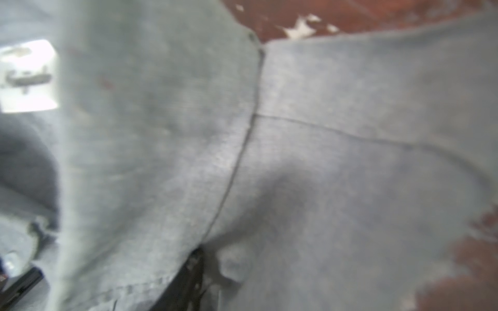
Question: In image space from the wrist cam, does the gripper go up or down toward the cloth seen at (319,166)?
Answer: up

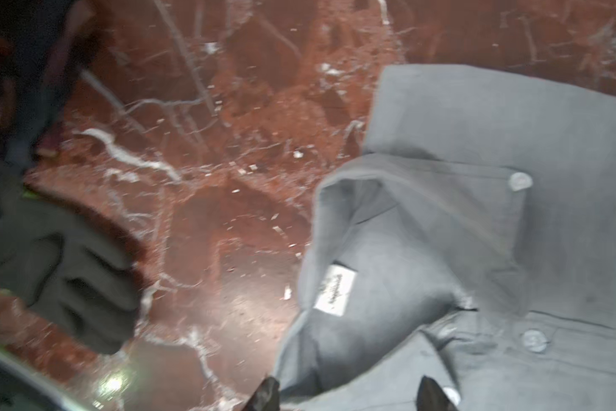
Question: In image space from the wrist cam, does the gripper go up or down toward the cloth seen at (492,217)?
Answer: up

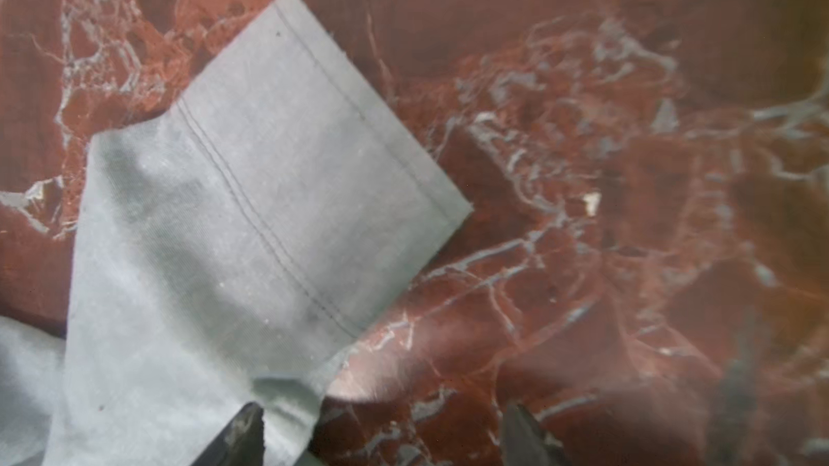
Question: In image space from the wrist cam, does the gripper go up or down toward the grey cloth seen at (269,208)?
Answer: up

